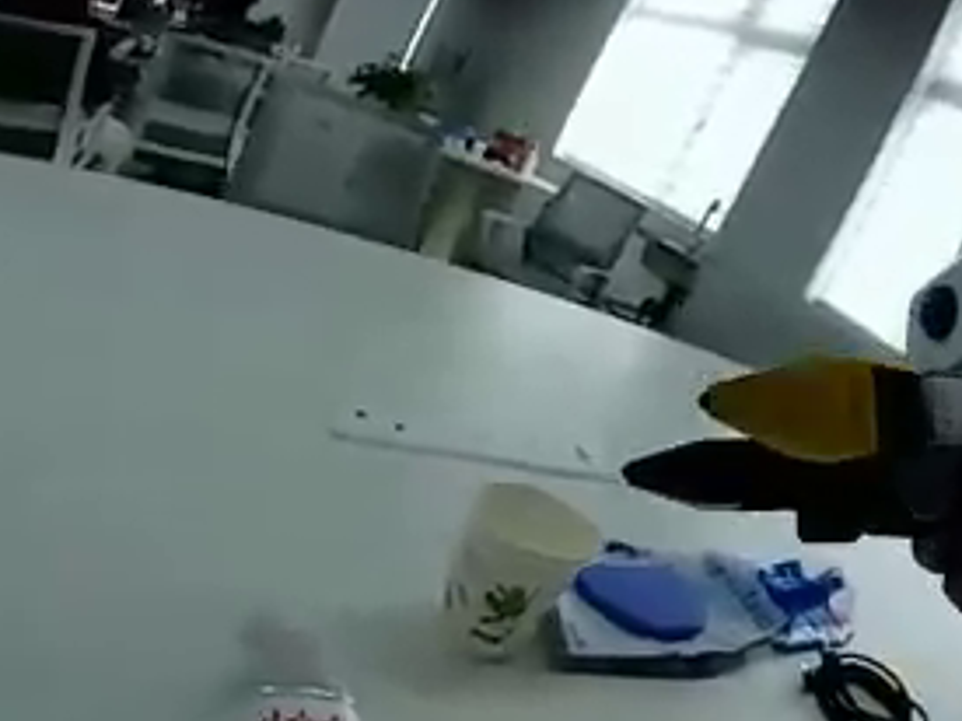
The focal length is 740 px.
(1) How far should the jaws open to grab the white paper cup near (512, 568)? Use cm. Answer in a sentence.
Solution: In reality, the white paper cup near (512, 568) is 5.7 cm wide.
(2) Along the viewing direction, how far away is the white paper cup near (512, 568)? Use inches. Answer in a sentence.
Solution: Measured from the camera, the white paper cup near (512, 568) is 14.4 in away.
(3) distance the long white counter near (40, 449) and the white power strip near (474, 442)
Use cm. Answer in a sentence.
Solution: The distance separating the long white counter near (40, 449) and the white power strip near (474, 442) is roughly 35.8 cm.
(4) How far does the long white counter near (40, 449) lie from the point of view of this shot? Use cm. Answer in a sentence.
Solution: The long white counter near (40, 449) sits 36.9 cm from the camera.
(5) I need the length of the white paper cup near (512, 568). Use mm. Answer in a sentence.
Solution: At full length, the white paper cup near (512, 568) measures close to 97 mm.
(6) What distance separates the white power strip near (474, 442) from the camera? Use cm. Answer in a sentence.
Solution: Along the camera's viewing axis, the white power strip near (474, 442) is 63.2 cm out.
